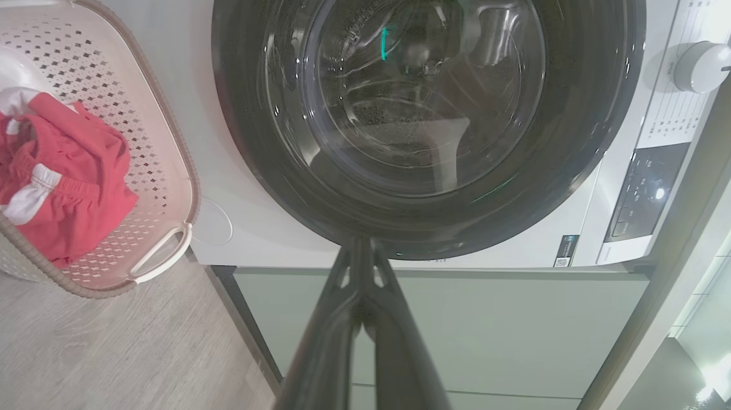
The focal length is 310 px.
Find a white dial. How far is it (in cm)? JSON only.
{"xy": [703, 64], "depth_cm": 33.3}
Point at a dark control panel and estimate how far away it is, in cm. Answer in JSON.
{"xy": [647, 192], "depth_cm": 44.7}
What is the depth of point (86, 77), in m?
0.39
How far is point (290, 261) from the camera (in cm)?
60.9
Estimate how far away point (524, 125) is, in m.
0.40
